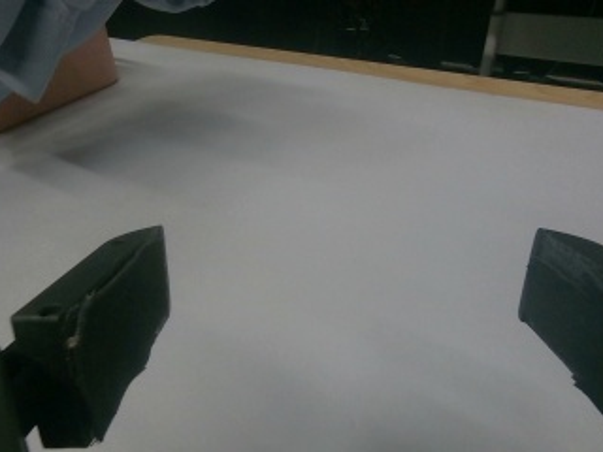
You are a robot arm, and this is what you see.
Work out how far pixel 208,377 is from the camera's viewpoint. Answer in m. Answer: Its depth is about 0.186 meters.
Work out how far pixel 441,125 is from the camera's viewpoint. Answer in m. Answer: Its depth is about 0.353 meters.
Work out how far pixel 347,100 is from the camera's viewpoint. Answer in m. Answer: Its depth is about 0.406 meters.
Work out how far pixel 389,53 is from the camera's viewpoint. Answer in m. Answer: Its depth is about 1.869 meters.
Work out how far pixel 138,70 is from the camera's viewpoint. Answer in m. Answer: Its depth is about 0.521 meters.
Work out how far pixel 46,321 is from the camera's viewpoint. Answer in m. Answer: Its depth is about 0.060 meters.
